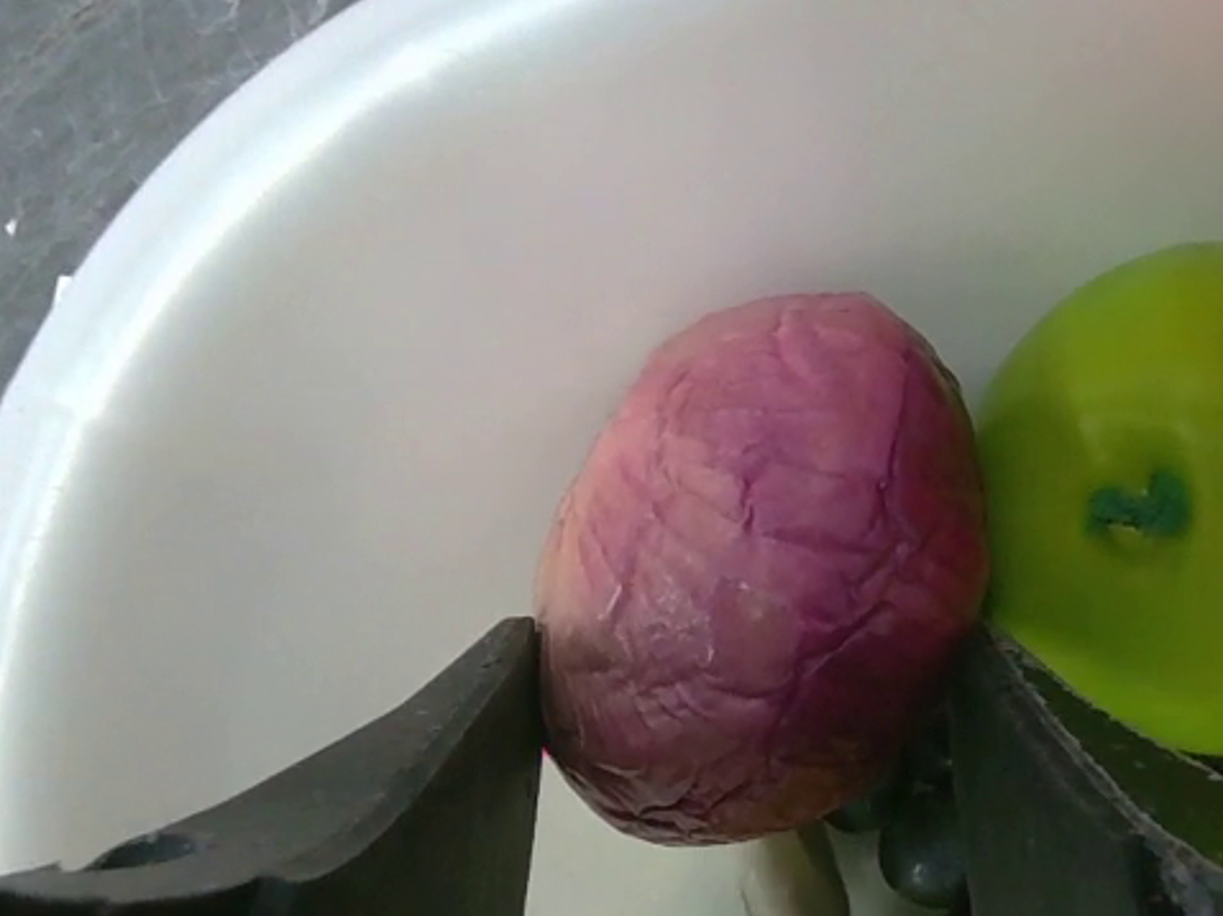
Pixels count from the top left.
1. Does nudging the wrinkled purple fruit seen at (758, 564) toward the left edge of the picture mean closing in on the green apple sideways?
no
2. If a robot mixed up left and right and fetched what it thought was the right one of the green apple and the wrinkled purple fruit seen at (758, 564) in this image, which would it bring, the green apple or the wrinkled purple fruit seen at (758, 564)?
the wrinkled purple fruit
